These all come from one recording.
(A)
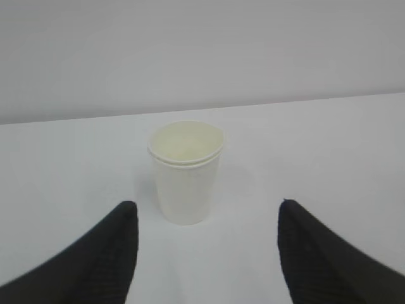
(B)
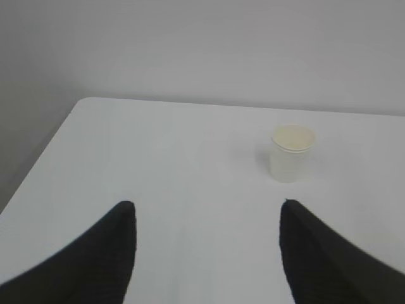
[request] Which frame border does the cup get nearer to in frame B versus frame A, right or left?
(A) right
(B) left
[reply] (A) right
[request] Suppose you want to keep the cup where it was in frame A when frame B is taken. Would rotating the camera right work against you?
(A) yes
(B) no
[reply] (B) no
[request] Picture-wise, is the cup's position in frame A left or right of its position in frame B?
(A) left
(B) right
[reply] (A) left
